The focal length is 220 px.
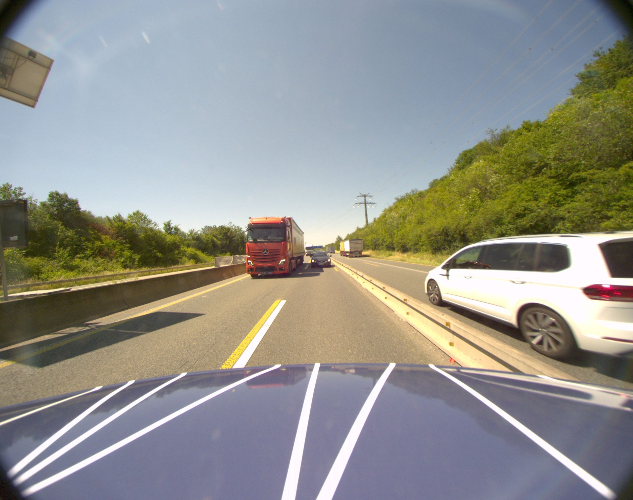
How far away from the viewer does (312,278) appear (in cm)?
1315

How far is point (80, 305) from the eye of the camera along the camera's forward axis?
5626 mm

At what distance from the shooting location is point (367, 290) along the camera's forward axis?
27.1 ft

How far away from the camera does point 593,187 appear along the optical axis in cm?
1080

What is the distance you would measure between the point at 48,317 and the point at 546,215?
792 inches

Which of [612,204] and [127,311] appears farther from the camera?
[612,204]

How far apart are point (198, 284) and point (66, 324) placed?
5677mm

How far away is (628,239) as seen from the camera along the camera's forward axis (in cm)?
926

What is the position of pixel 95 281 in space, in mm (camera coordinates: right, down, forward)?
(-23754, 3125, 23789)

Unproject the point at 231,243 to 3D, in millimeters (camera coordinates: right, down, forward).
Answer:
(-29552, -3154, 76236)

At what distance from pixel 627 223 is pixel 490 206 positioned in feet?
21.3

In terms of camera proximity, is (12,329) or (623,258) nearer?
(623,258)

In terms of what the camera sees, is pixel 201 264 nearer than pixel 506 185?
No

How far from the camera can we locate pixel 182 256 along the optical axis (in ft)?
151

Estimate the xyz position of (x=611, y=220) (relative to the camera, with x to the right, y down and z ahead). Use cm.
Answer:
(1388, -152, 1050)

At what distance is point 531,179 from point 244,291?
61.2 feet

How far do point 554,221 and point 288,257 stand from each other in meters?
15.3

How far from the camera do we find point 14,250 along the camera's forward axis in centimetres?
500

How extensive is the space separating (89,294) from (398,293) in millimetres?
9269

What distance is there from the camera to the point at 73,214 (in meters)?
31.4

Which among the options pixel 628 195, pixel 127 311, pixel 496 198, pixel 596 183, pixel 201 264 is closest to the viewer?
pixel 127 311

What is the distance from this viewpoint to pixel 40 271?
22.4m

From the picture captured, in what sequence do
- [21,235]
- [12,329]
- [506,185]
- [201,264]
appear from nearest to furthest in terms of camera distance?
[12,329], [21,235], [506,185], [201,264]
